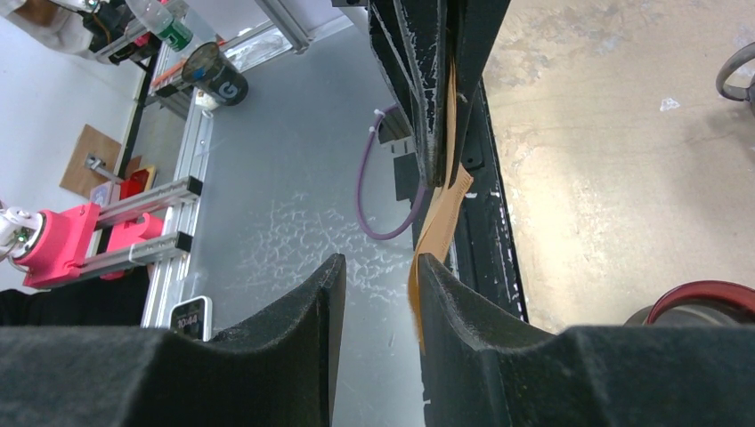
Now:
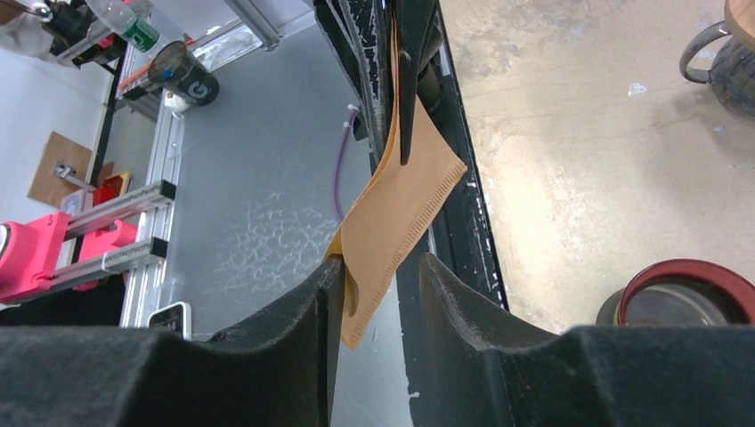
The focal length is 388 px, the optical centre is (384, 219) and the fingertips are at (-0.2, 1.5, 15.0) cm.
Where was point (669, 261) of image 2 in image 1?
[698, 283]
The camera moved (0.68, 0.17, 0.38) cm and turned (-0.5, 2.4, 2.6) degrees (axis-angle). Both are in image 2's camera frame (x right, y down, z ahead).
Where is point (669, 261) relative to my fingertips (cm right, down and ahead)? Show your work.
Match in image 1: (698, 283)
Lens distortion: small
Without the rotation = (698, 283) rotated by (0.5, -2.4, -2.6) degrees = (674, 264)
Disparity in x = 674 - 669 = 5 px, too small to triangulate
Estimated depth ~ 23.9 cm
Right of the camera ~ 17.8 cm
Down from the camera ~ 2.6 cm
From the fingertips = (right, down, depth) - fingertips = (17.8, 2.6, 23.9) - (-0.2, 1.5, 15.0) = (18.0, 1.1, 8.9) cm
Is that point where the fingertips would close? no
